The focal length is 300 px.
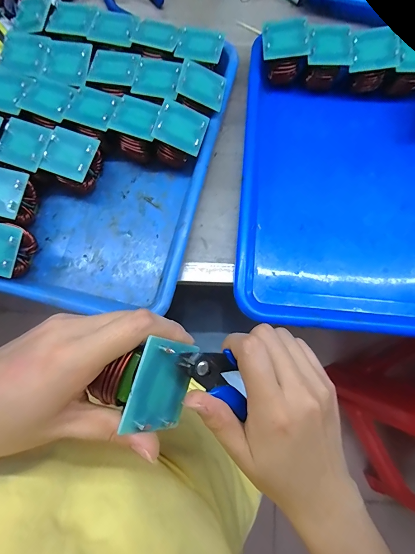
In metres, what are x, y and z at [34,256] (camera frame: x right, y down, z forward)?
(-0.179, -0.021, 0.306)

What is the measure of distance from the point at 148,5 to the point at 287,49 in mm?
214

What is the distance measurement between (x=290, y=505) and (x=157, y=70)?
0.38m

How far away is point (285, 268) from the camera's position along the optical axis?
11.82 inches

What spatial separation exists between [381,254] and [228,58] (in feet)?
0.89

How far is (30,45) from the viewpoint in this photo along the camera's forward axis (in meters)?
0.31

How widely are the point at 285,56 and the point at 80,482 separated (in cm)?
41.4

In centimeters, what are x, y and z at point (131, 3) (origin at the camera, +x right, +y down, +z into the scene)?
(-9.9, -35.7, 38.8)

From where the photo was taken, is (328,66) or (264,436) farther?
(328,66)

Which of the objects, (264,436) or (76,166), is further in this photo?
(76,166)

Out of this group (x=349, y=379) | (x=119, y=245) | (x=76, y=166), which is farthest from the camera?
(x=349, y=379)

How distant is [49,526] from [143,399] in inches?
3.58

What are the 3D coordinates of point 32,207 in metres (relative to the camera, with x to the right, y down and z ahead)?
(-0.183, -0.073, 0.311)

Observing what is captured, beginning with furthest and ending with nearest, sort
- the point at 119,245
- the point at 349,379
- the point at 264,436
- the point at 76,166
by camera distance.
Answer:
the point at 349,379, the point at 119,245, the point at 76,166, the point at 264,436

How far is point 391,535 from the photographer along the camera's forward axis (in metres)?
1.02

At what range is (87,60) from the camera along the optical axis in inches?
12.07

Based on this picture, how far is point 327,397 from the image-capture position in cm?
17.7

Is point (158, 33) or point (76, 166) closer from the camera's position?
point (76, 166)

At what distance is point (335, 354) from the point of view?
1039mm

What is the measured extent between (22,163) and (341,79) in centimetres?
34.9

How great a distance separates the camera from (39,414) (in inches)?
5.41

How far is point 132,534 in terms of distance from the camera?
170 mm

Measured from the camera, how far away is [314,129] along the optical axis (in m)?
0.34
